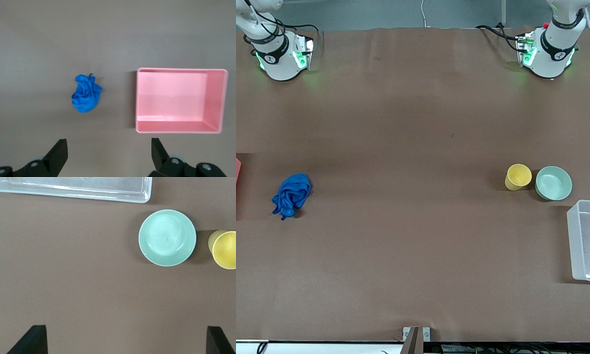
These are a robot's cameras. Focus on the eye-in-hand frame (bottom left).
| the mint-green bowl at column 167, row 238 target offset from the fingertips (centimeters) | right by 6, then up by 3, then forward by 44 |
